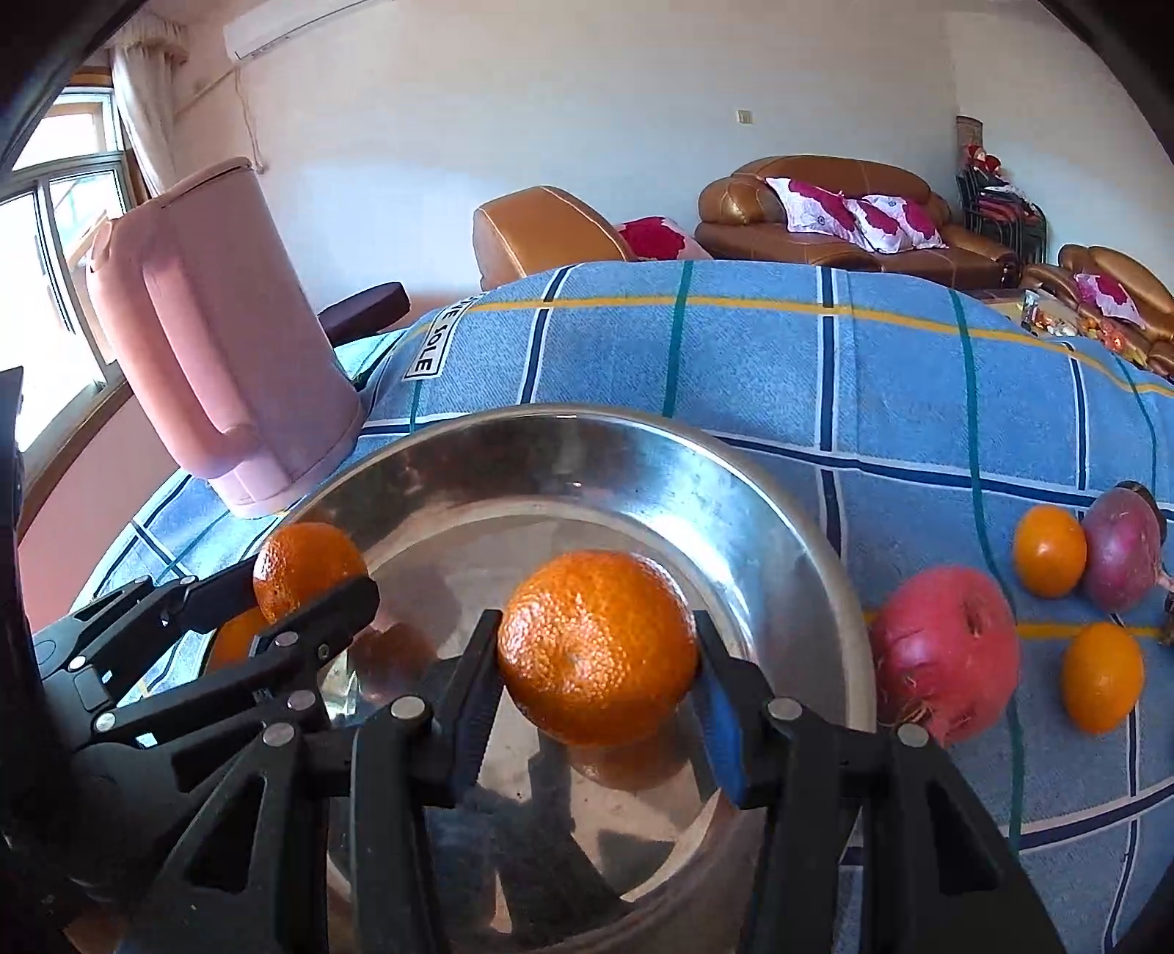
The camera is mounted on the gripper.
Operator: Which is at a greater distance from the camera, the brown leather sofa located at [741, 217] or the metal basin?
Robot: brown leather sofa
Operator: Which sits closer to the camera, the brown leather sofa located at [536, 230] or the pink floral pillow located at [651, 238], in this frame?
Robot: brown leather sofa
